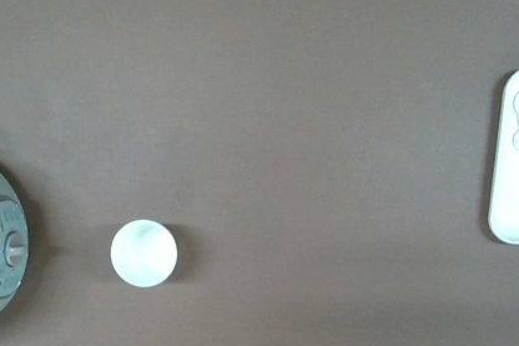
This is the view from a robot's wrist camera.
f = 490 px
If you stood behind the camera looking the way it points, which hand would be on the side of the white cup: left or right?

Left

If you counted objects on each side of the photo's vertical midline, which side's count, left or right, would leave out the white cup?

Right

